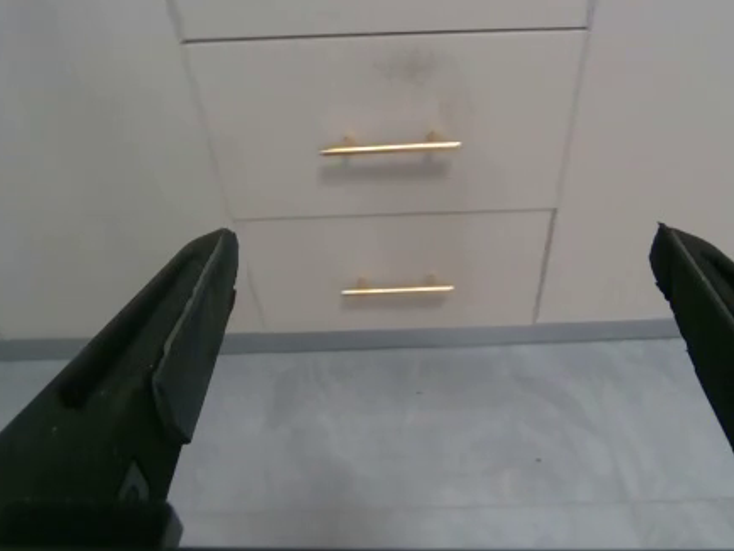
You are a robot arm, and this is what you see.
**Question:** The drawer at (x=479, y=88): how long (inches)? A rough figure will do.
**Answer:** Probably 16 inches.

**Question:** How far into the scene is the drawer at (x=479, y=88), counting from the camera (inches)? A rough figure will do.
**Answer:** Roughly 23 inches.

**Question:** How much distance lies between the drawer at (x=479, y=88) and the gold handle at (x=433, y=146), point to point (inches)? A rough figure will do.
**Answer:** Roughly 3 inches.

